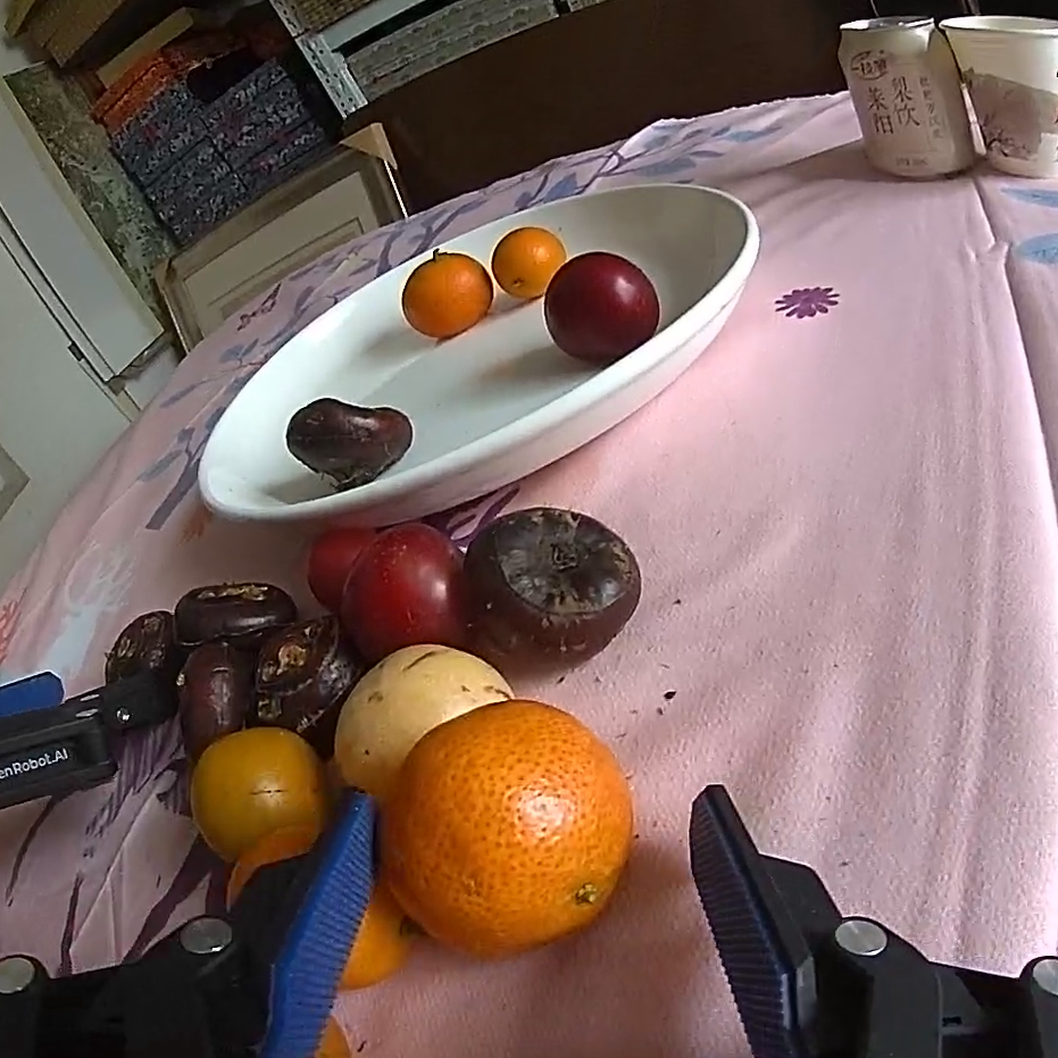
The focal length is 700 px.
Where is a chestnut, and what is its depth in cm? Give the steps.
Position in the image: (555, 585)
Endpoints: (468, 596), (640, 575)
Size in the image = √((640 - 468)² + (596 - 575)²) = 173 px
Actual size ≈ 4.1 cm
Depth = focal length · actual size / size in the image = 700 · 4.1 / 173 = 16.6 cm
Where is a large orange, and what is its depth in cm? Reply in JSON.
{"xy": [510, 811], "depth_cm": 10.8}
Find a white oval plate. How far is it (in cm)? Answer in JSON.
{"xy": [491, 401], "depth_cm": 26.2}
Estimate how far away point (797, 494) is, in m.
0.18
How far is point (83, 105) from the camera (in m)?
1.04
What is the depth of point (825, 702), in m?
0.14
